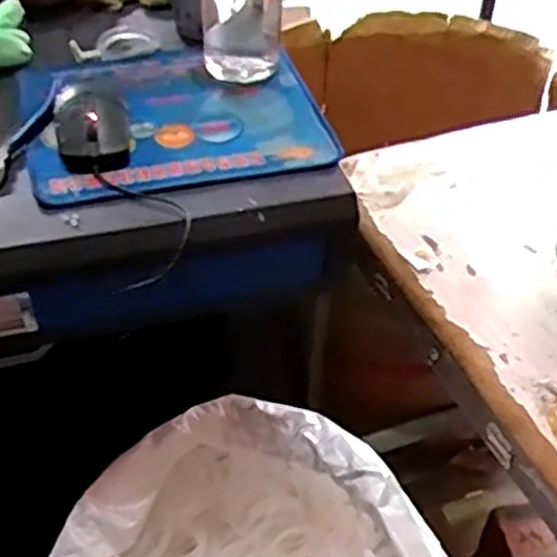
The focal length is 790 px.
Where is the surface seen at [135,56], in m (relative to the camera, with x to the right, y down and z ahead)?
(-0.135, -0.207, 0.778)

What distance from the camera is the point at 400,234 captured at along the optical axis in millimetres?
729

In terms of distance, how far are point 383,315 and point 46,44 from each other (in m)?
0.56

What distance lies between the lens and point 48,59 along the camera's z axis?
753 mm

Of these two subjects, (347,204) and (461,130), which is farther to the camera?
(461,130)

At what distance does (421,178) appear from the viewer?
0.78 m

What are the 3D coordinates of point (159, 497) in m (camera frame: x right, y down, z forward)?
(-0.120, 0.221, 0.777)

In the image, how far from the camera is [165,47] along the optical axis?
797mm

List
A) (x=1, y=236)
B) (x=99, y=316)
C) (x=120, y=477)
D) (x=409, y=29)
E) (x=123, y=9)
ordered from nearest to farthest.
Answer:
(x=1, y=236)
(x=99, y=316)
(x=120, y=477)
(x=123, y=9)
(x=409, y=29)

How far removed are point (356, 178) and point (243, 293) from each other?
6.89 inches

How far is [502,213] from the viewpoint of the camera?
760 mm

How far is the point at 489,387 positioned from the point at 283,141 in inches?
10.63

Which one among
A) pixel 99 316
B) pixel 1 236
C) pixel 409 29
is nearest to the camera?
pixel 1 236

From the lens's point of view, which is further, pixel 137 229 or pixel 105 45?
pixel 105 45

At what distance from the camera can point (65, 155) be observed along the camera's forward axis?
0.64 meters

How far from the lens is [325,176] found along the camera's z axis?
0.66m

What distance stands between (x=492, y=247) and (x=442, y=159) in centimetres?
13.6

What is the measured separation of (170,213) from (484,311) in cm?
26.6

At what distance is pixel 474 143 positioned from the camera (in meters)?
0.84

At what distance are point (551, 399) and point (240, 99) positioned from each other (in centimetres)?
38.7

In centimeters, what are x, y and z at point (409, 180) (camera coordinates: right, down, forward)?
(12.6, -9.2, 77.8)

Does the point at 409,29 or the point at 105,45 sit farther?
the point at 409,29

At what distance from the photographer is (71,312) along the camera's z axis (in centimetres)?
64.9
